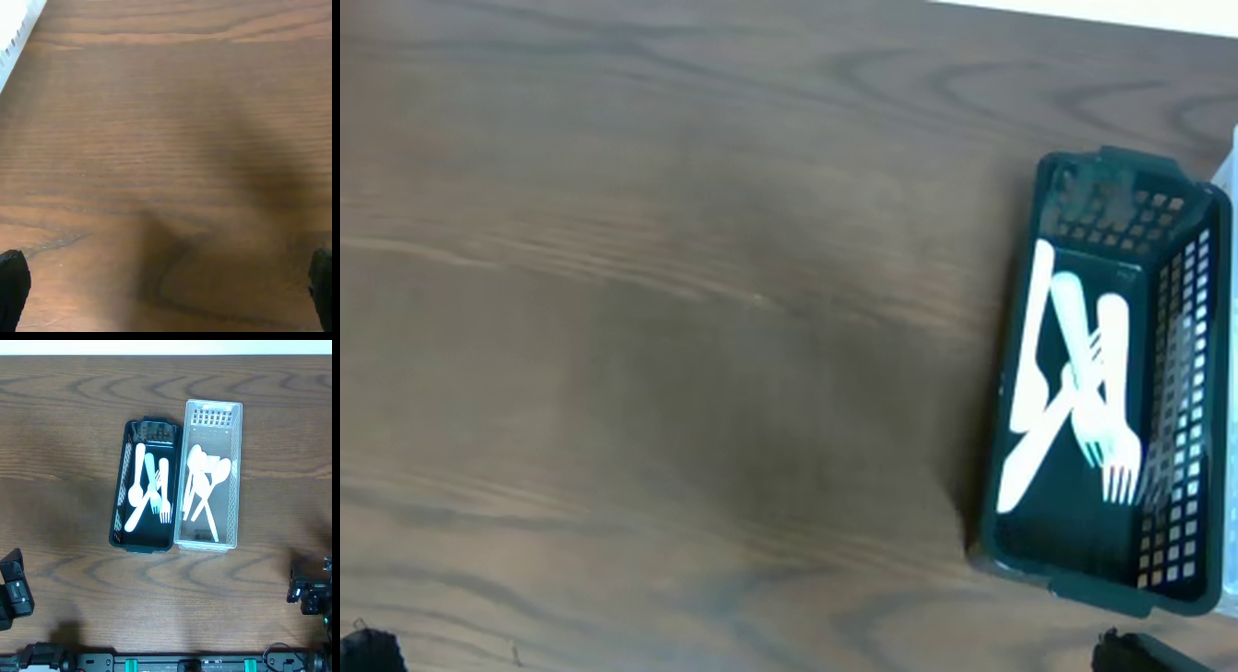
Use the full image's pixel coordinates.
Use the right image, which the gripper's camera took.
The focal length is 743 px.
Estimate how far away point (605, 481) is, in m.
0.51
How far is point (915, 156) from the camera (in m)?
0.61
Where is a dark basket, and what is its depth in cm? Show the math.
Location: (1182, 433)
Endpoints: (999, 365), (1227, 395)
Span in the image = sqrt((1227 - 999)^2 + (395 - 365)^2) = 230 px
Physical span ≈ 13.0 cm
Distance from the camera = focal length * physical span / span in the image = 743 * 13.0 / 230 = 42.0 cm
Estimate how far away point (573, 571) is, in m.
0.48
